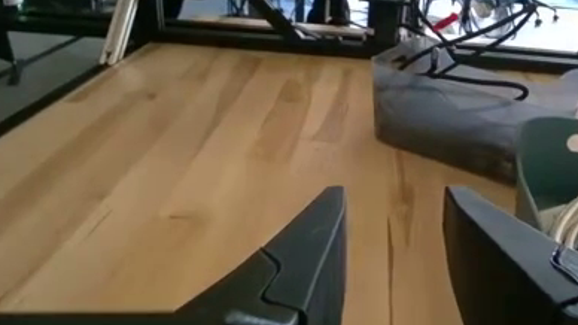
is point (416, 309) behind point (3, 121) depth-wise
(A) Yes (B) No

B

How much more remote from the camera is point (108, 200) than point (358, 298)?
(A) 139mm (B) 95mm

B

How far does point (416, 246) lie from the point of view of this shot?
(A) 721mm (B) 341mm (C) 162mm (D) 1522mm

B

